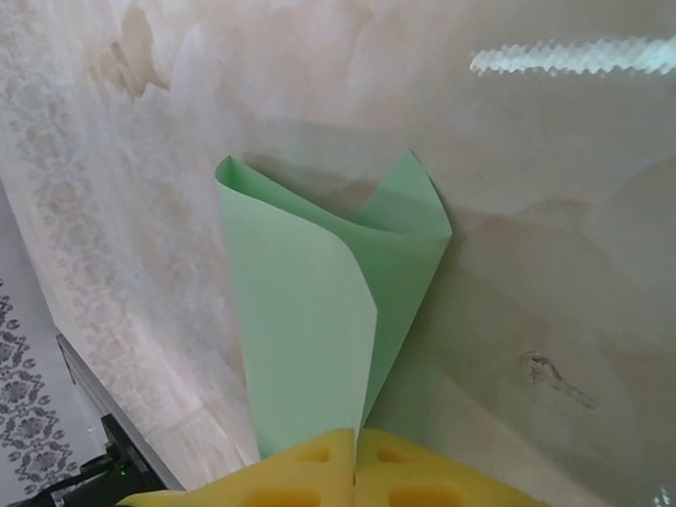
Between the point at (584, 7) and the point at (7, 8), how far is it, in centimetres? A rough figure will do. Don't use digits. thirty-three centimetres
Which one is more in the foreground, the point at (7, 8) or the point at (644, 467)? the point at (644, 467)
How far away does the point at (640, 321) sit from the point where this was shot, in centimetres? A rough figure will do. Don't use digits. seven centimetres
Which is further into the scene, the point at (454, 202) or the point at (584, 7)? the point at (454, 202)
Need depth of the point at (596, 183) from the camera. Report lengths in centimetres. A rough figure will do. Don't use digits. seven centimetres
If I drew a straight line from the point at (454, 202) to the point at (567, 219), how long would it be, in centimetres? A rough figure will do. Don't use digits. two centimetres
